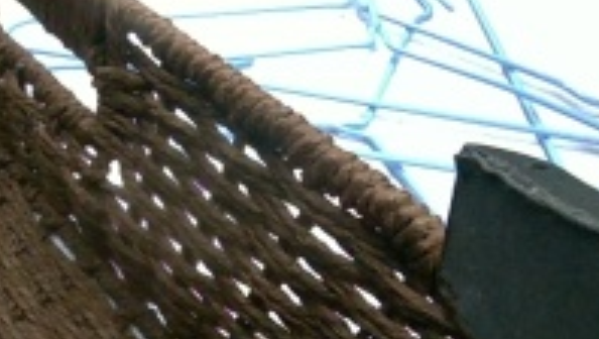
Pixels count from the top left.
Measured from the camera, the spot at pixel x=161, y=74 is 0.182 m away.
The camera sees the spot at pixel x=479, y=89 at a depth of 0.417 m.
In the real scene, the spot at pixel x=279, y=164 and the spot at pixel x=161, y=222 are separated by 0.057 m, point to point.
A string stretched from the spot at pixel x=25, y=95 to the spot at pixel x=397, y=34 would measure 0.268 m.
